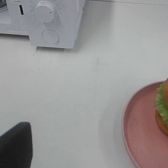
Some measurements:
fingertips → the pink plate near <143, 140> ... 27 cm
